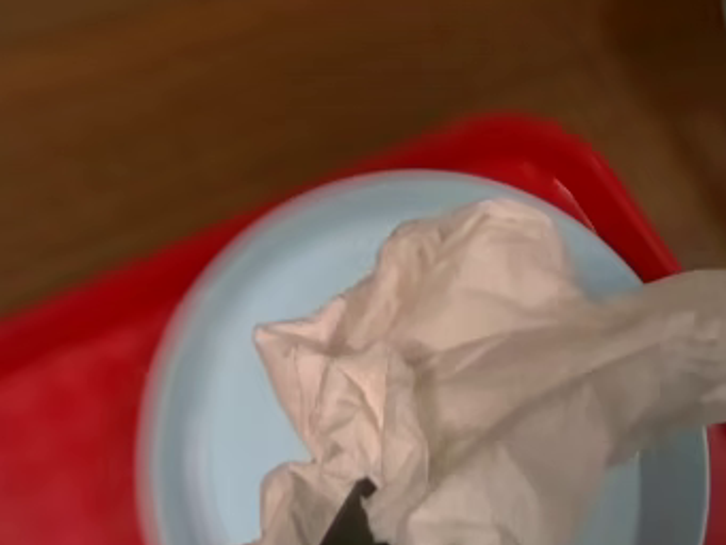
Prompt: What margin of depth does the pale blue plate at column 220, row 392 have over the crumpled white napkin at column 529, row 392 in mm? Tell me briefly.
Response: 127 mm behind.

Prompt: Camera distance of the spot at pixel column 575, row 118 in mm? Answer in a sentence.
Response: It's about 274 mm away.

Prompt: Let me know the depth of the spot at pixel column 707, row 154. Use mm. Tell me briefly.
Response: Estimated at 275 mm.

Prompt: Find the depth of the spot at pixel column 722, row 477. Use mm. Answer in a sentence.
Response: The depth is 230 mm.

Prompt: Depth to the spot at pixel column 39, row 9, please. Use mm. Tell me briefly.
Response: 265 mm.

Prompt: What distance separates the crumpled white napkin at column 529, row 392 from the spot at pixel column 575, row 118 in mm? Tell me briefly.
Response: Around 208 mm, point to point.

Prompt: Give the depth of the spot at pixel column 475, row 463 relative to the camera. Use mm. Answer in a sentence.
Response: It's roughly 81 mm from the lens.

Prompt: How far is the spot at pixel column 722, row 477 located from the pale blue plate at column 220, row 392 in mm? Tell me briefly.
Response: roughly 172 mm

